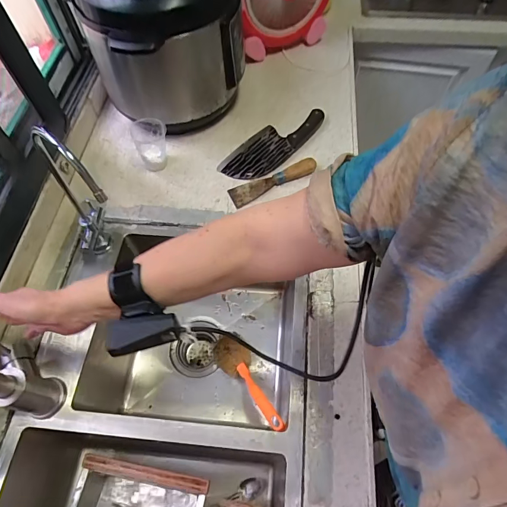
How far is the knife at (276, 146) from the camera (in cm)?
75.3
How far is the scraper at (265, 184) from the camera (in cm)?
70.2
